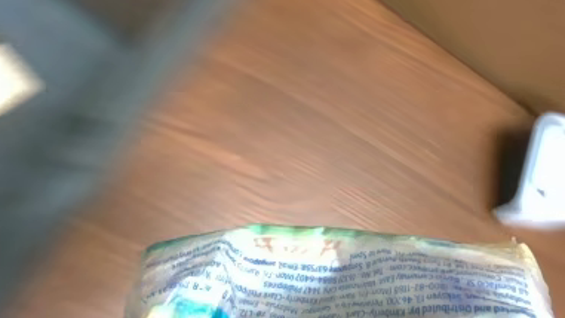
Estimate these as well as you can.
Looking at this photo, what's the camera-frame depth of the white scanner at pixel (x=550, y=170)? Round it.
52 centimetres
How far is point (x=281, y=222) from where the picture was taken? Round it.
50 centimetres
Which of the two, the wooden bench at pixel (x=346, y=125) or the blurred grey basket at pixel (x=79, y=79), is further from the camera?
The wooden bench
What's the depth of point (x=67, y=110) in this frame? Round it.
43 centimetres
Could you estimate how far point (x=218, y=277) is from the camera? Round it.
8 centimetres
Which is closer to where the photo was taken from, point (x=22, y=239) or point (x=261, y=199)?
Point (x=22, y=239)
